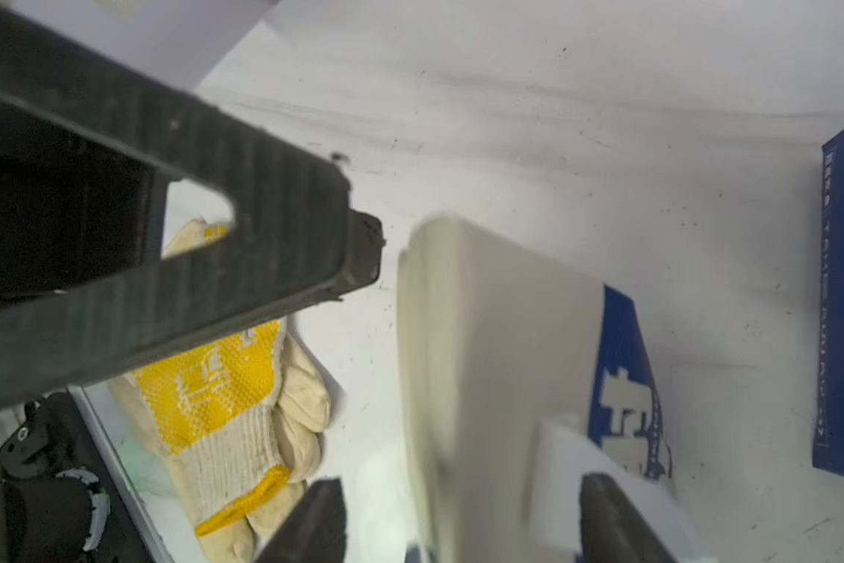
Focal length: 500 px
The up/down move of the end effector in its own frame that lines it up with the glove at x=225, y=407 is 19.4 cm down.
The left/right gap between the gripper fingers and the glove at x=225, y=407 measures 17.5 cm left.
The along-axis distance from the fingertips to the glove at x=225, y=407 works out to 21.0 cm.
